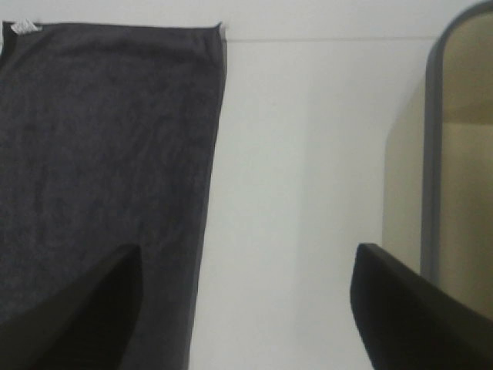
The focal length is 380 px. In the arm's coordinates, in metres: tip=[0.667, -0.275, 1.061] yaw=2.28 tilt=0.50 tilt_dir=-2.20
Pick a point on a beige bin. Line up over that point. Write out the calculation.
Beige bin: pixel (462, 154)
Spot straight below the gripper: (275, 231)
Error right in the picture ≈ 0.208 m
Error up in the picture ≈ 0.086 m
Picture right, in the arm's axes = (cos(yaw), sin(yaw)) = (cos(2.28), sin(2.28)) = (-0.651, 0.759)
Picture up, in the arm's axes = (-sin(yaw), cos(yaw)) = (-0.759, -0.651)
Move = error right × picture right + error up × picture up = 0.208 × (-0.651, 0.759) + 0.086 × (-0.759, -0.651) = (-0.201, 0.102) m
New position = tip + move = (0.667, -0.275) + (-0.201, 0.102) = (0.466, -0.173) m
Distance to move = √((-0.201)² + 0.102²) = 0.225 m
Lined up to begin with (within 0.02 m)? 0.225 ≥ 0.02, so no
